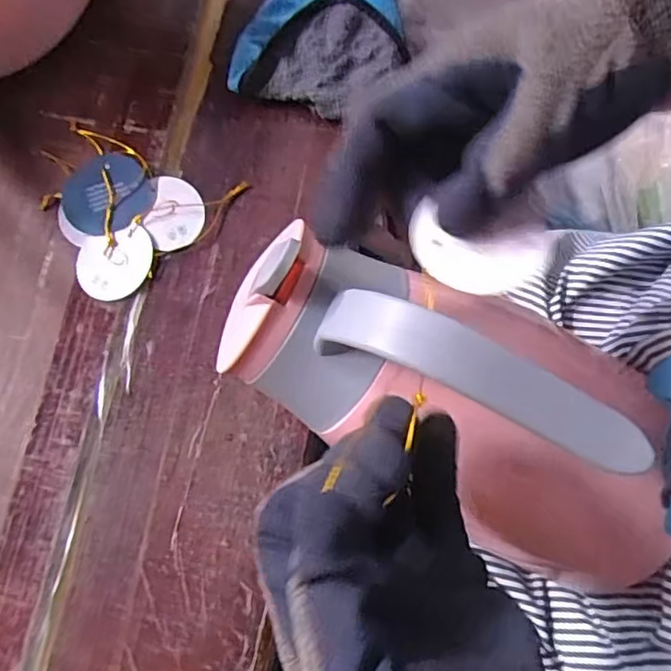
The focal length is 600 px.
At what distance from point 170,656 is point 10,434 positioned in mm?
164

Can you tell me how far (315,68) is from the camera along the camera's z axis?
0.407 meters

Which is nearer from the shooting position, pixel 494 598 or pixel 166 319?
pixel 494 598

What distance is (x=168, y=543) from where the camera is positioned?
35.1 centimetres

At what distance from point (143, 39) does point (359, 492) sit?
393 millimetres

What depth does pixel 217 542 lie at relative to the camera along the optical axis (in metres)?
0.349

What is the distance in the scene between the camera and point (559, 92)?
22.4 centimetres

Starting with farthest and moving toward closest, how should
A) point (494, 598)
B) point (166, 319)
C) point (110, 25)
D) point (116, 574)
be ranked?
point (110, 25)
point (166, 319)
point (116, 574)
point (494, 598)

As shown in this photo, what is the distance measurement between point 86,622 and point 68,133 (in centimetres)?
31.7

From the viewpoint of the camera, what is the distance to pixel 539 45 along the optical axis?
22.8 cm

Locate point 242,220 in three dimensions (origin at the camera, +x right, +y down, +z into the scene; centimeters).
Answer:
(-6.2, -7.7, 40.0)

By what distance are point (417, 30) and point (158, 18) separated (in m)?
0.298

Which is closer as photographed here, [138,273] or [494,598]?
[494,598]

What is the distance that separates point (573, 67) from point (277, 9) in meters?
0.278

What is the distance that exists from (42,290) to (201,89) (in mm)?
178

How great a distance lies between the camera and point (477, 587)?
225mm

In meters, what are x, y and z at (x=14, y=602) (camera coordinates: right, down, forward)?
(-0.184, 0.154, 0.345)

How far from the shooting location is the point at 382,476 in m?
0.192

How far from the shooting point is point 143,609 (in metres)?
0.341

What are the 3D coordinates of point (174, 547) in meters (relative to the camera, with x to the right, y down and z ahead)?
(-0.093, 0.123, 0.350)

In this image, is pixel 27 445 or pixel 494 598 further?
pixel 27 445

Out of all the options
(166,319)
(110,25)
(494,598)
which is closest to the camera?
(494,598)

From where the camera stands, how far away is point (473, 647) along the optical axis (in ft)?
0.654
